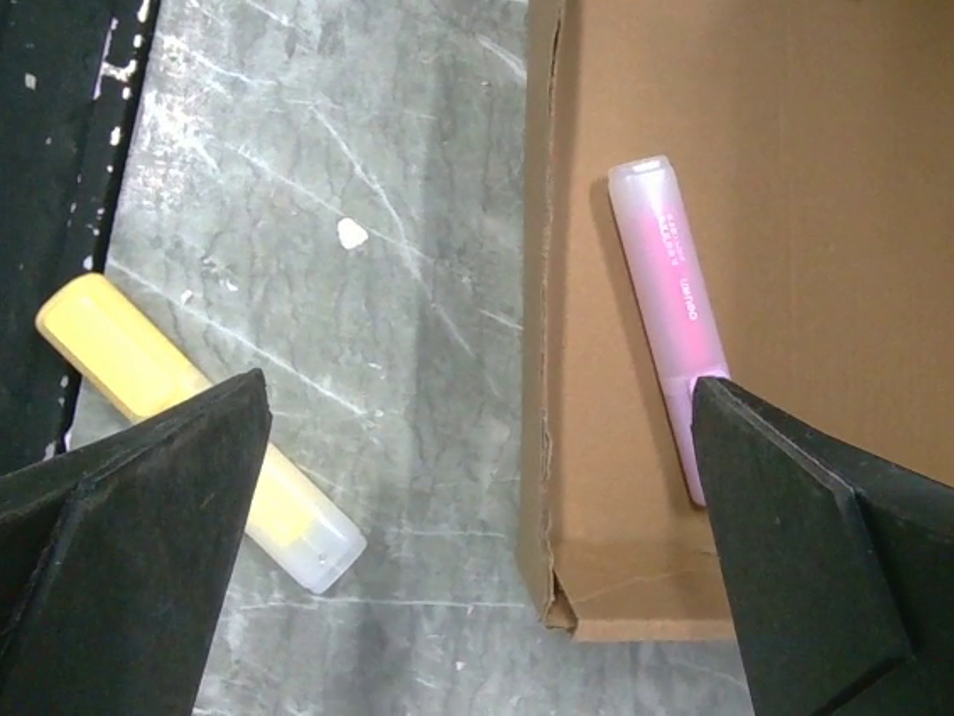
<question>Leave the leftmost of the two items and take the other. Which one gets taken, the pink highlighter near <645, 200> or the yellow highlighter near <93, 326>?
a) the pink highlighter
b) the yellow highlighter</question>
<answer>a) the pink highlighter</answer>
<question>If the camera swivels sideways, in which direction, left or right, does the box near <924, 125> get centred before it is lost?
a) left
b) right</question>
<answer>b) right</answer>
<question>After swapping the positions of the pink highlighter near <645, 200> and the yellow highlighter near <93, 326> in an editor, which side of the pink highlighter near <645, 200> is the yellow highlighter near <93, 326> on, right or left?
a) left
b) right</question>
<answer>b) right</answer>
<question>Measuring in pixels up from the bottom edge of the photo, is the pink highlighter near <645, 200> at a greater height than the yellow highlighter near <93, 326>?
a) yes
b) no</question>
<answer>a) yes</answer>
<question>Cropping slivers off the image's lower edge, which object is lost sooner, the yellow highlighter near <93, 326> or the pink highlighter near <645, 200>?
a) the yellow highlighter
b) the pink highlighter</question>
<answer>a) the yellow highlighter</answer>
